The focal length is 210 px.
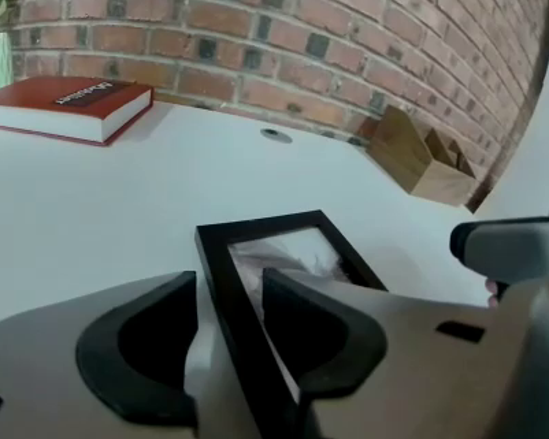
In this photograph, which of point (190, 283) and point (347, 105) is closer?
point (190, 283)

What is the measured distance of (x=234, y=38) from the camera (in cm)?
25.8

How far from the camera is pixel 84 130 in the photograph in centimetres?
14.2

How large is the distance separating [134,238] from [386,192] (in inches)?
13.05

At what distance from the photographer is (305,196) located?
0.224 metres

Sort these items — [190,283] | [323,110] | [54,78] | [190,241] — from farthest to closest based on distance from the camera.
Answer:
[323,110]
[54,78]
[190,241]
[190,283]

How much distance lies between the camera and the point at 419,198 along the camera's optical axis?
0.344 m

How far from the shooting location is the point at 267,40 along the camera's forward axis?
0.272m

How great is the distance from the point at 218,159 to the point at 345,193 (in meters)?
0.162

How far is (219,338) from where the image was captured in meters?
0.096

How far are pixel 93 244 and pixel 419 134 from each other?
1.470 feet

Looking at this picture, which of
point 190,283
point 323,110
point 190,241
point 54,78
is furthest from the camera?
point 323,110

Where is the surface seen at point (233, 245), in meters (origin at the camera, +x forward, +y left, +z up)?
(0.135, 0.026, -0.018)

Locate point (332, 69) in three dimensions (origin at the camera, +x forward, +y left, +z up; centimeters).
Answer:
(33.0, -12.3, 27.7)

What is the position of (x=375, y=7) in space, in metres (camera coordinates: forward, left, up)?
(0.255, -0.218, 0.375)

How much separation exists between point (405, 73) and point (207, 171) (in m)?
0.481

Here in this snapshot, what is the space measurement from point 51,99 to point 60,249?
0.210 m

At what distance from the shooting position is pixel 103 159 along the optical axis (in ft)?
0.486

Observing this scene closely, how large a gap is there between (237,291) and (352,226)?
14.1 centimetres

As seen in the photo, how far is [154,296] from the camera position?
2.75 inches

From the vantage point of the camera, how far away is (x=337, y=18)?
0.264 metres

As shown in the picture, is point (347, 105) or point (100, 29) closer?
point (100, 29)
